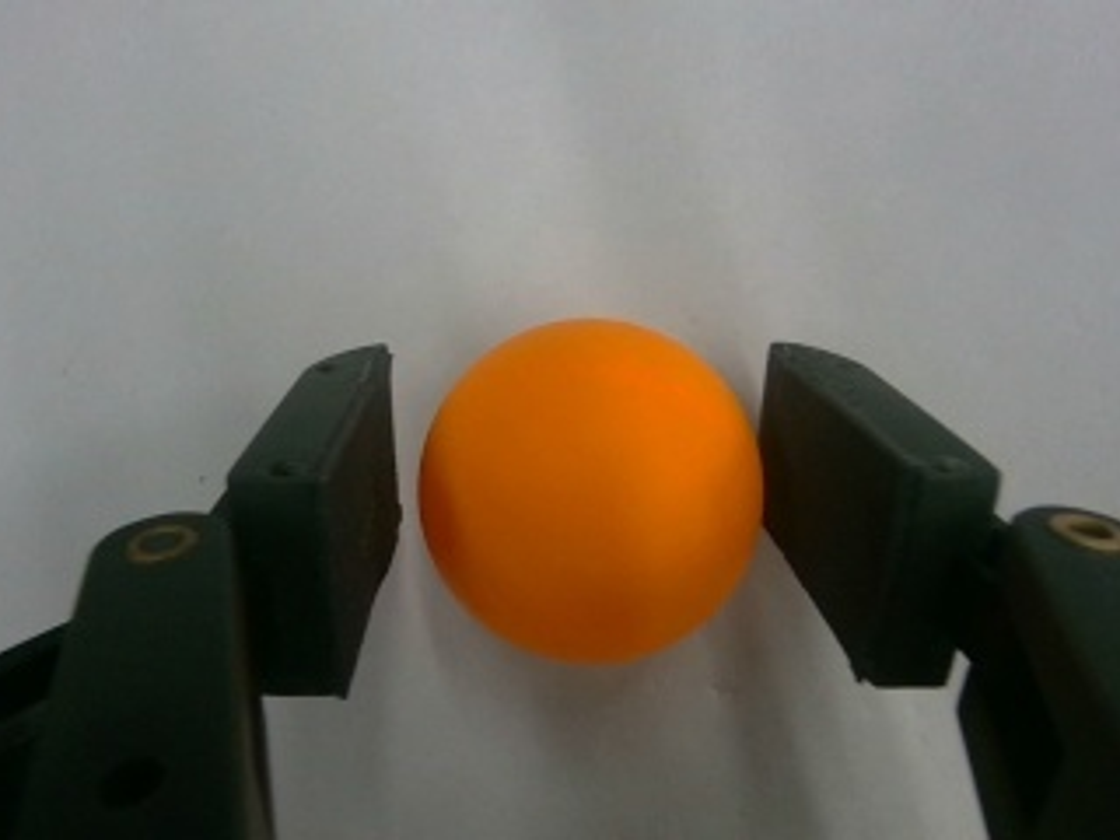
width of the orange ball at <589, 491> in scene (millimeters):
37
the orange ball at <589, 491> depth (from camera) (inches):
3.0
